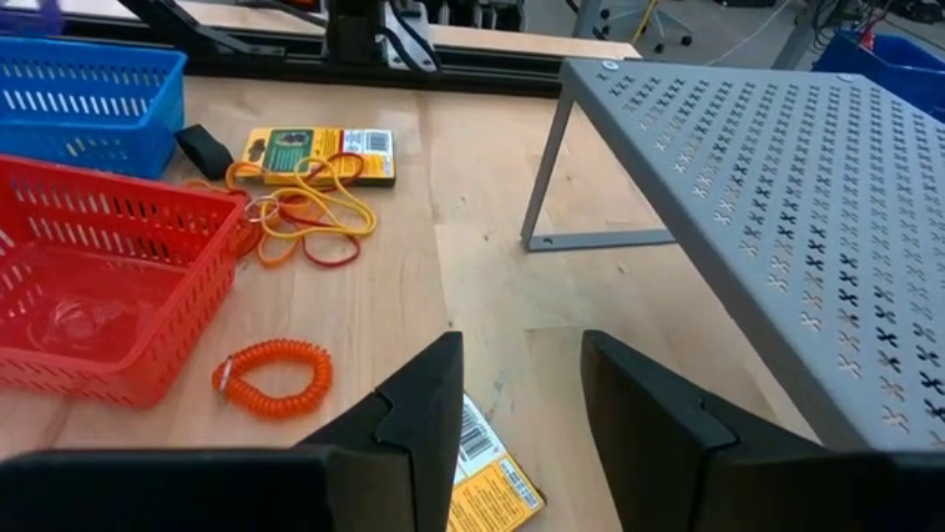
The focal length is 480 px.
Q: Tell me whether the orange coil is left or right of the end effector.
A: Left.
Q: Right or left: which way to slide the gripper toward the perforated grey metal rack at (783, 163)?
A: Right.
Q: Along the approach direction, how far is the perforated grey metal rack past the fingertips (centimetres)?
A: Approx. 12.3 centimetres.
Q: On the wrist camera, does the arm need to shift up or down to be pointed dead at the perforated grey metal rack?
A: Up.
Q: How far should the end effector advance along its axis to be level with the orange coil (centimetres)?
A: Approx. 13.2 centimetres.
